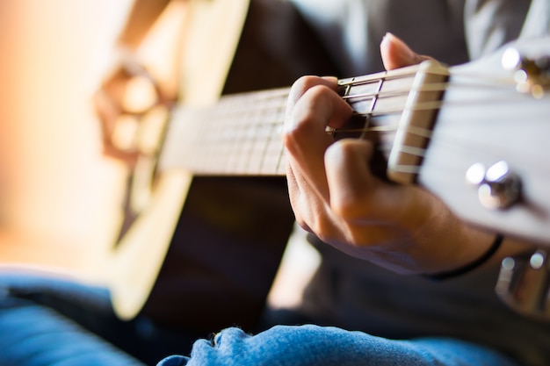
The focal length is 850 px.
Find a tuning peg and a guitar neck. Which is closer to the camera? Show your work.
Tuning peg: at (495, 184), depth ≈ 31.0 cm
Guitar neck: at (262, 125), depth ≈ 46.3 cm
Comparison: 31.0 < 46.3
Closer to the camera: tuning peg
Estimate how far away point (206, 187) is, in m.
0.605
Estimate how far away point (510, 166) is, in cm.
30.8
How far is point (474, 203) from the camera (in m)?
0.317
